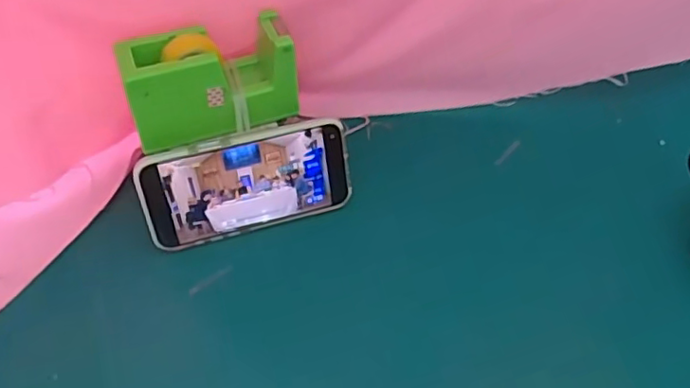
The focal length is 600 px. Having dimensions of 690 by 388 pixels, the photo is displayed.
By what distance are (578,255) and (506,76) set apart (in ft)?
0.575

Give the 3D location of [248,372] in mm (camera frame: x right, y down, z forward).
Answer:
(-79, 147, 493)

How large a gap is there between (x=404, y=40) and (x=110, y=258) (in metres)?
0.307

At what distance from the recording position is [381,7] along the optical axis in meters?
0.511

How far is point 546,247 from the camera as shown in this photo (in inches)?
19.63

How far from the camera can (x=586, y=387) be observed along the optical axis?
1.506 ft

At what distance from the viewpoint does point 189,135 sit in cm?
46.8

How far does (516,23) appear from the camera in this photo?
0.530 meters

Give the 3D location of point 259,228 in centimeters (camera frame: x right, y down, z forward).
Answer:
(-7.0, 2.8, 49.1)

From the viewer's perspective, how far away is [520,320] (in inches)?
19.52

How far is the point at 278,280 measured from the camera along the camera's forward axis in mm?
521

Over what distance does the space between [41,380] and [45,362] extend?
14mm

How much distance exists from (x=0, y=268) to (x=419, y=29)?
0.387 metres

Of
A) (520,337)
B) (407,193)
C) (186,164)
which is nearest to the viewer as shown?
(186,164)

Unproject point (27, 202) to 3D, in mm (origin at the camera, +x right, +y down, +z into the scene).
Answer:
(-255, 6, 480)

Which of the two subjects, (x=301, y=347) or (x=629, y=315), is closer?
(x=629, y=315)

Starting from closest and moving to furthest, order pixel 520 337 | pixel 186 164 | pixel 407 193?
pixel 186 164
pixel 520 337
pixel 407 193

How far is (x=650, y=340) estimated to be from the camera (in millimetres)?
446

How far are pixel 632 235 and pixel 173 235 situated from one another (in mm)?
378

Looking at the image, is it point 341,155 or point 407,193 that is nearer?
point 341,155

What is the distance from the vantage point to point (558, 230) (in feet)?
1.655

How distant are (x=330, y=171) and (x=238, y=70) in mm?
113

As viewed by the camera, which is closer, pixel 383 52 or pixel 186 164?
pixel 186 164
